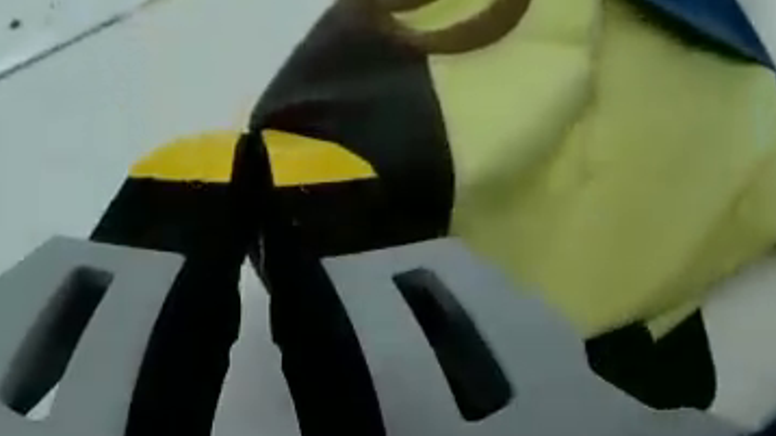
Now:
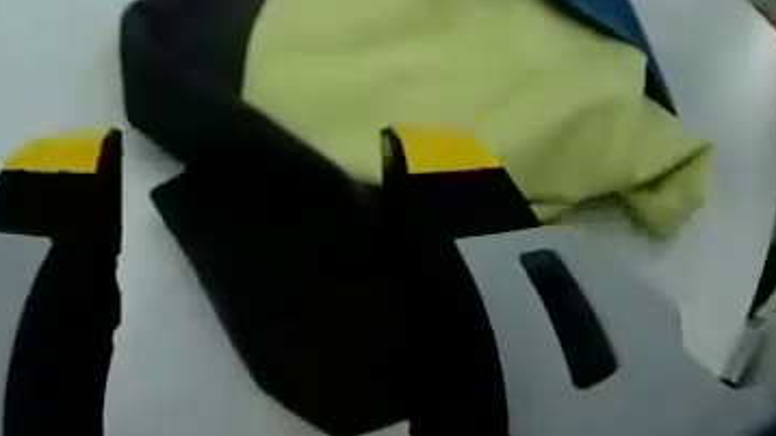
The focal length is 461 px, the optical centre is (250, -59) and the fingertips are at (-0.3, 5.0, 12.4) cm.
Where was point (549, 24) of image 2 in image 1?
[684, 60]
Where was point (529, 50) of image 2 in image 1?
[680, 101]
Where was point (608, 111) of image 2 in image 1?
[763, 157]
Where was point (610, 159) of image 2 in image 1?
[768, 210]
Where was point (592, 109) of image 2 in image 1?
[752, 161]
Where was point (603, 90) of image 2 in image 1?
[752, 132]
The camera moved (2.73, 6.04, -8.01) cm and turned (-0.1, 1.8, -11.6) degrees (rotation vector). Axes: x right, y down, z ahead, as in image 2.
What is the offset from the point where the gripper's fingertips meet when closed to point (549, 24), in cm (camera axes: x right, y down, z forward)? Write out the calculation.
Same point in image 1: (684, 60)
Lens distortion: too large to triangulate
Depth by eye ≈ 27.0 cm
Right of the camera ≈ 21.0 cm
Down from the camera ≈ 5.9 cm
From the fingertips = (right, down, depth) - fingertips = (21.0, 5.9, 27.0) - (-0.3, 5.0, 12.4) = (21.3, 0.9, 14.6) cm
Between the fingers? no
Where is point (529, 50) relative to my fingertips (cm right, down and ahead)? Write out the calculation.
Same point in image 1: (680, 101)
Lens distortion: too large to triangulate
Depth by eye ≈ 25.6 cm
Right of the camera ≈ 18.4 cm
Down from the camera ≈ 7.2 cm
From the fingertips = (right, down, depth) - fingertips = (18.4, 7.2, 25.6) - (-0.3, 5.0, 12.4) = (18.7, 2.2, 13.2) cm
Between the fingers? no
